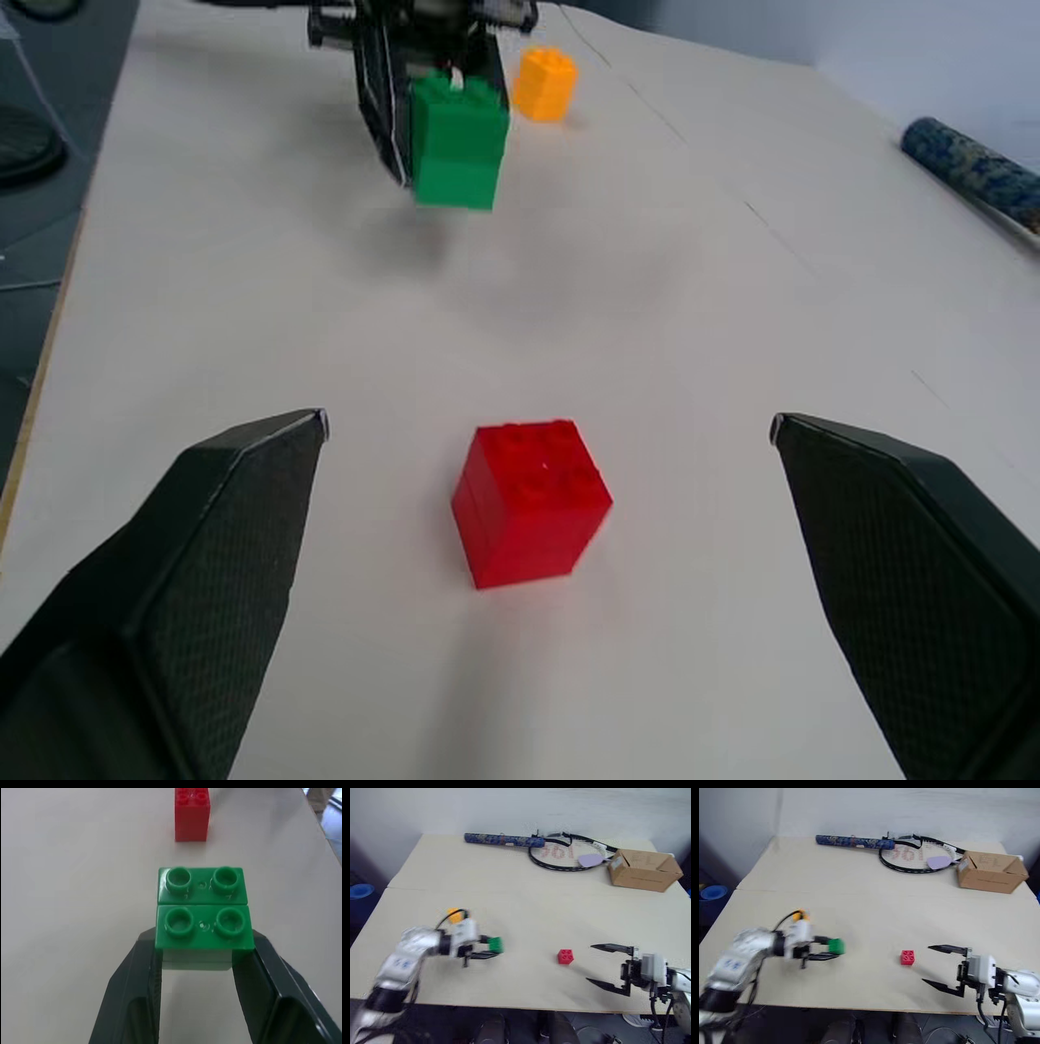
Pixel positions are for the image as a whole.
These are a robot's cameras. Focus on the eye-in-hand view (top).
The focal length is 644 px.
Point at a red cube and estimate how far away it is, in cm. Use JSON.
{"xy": [530, 499], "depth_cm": 16.5}
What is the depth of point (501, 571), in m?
0.179
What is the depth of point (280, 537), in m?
0.082
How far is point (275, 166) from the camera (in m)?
0.306
